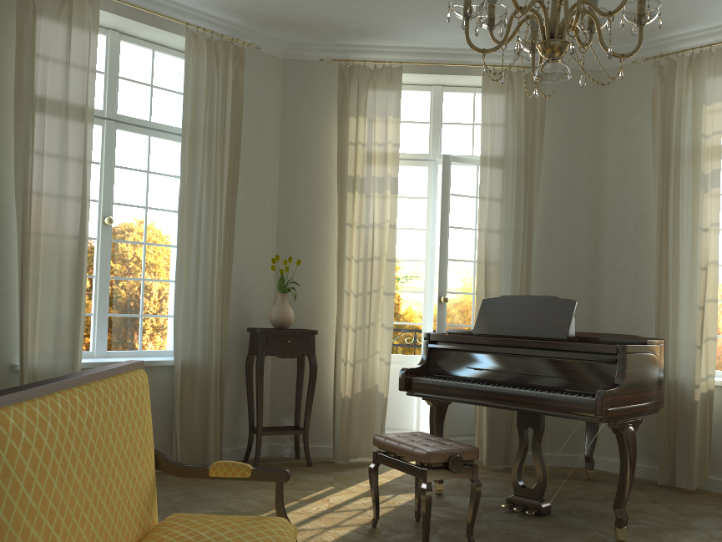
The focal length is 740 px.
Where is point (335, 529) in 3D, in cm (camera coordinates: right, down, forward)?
(-15, 153, 435)

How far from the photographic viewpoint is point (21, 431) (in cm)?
163

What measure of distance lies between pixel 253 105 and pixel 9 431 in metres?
5.08

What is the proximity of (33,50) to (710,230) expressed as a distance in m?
5.00

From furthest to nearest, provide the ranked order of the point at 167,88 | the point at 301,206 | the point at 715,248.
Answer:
the point at 301,206
the point at 167,88
the point at 715,248

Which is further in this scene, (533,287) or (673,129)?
(533,287)

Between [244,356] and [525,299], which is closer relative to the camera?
[525,299]

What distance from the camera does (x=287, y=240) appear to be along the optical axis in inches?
256

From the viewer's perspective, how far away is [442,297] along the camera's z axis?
6.42 meters

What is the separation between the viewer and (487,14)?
264 centimetres

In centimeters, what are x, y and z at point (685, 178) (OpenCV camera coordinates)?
(255, -73, 584)

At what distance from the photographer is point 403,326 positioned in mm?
6790

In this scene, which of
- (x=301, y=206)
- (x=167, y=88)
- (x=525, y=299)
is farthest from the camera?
(x=301, y=206)

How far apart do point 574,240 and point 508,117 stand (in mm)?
1224

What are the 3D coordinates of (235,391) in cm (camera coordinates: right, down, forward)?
(-105, 101, 619)

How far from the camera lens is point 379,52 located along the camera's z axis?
21.4 ft

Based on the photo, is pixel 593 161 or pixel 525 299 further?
pixel 593 161

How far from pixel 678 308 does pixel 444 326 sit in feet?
6.21

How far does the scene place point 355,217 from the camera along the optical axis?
251 inches

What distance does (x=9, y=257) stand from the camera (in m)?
4.91

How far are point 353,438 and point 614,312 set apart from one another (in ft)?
8.14

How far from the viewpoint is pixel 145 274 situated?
5959 mm

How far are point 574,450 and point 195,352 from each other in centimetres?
335
